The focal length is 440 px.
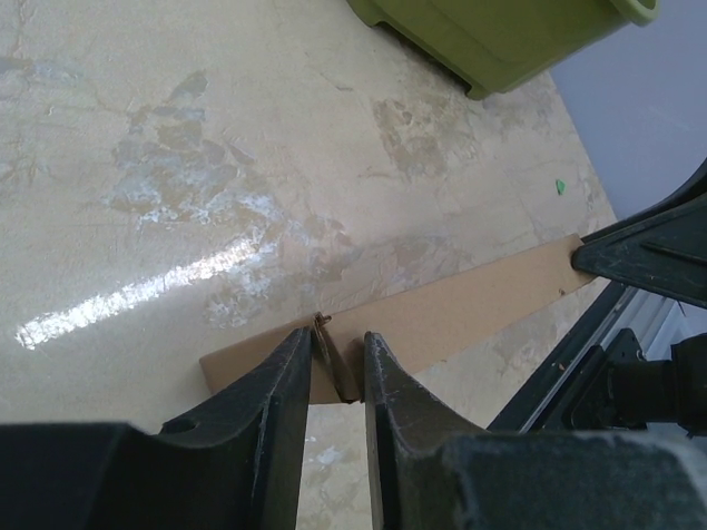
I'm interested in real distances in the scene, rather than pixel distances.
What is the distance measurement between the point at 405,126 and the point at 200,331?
0.866 feet

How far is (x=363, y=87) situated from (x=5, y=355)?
0.319m

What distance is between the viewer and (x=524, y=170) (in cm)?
50.9

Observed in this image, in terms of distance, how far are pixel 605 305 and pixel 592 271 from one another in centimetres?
35.3

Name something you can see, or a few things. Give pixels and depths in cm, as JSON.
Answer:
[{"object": "box", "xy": [464, 310], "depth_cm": 18.2}]

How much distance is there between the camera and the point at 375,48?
408 mm

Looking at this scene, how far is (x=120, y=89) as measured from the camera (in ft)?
0.852

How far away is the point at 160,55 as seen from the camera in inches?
11.05

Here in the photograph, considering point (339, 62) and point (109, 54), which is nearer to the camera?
point (109, 54)

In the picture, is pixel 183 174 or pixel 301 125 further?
pixel 301 125

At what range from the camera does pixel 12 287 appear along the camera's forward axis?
0.675 feet

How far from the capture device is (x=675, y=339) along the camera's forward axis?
630 mm

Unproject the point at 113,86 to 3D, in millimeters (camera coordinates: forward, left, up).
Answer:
(258, 142, 106)

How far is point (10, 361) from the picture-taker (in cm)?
19.8

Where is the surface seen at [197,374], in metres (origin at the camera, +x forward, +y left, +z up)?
(0.242, 0.087, -0.061)

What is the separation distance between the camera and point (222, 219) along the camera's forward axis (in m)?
0.275

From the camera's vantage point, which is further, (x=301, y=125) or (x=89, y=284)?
(x=301, y=125)

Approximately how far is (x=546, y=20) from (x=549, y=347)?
308 mm
